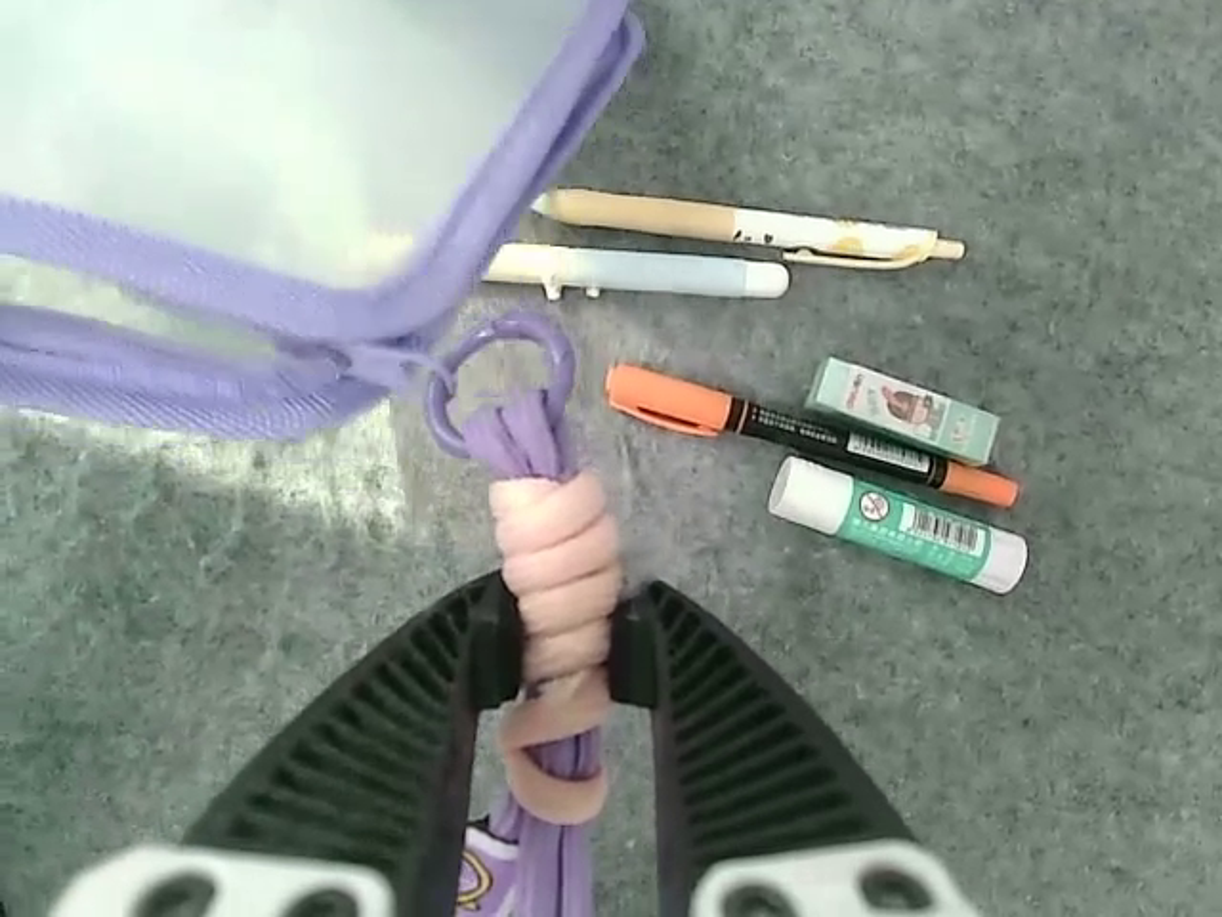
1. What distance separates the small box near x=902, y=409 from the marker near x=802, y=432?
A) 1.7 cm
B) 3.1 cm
B
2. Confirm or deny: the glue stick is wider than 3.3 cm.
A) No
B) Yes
A
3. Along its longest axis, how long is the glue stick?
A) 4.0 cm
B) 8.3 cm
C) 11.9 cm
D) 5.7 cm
B
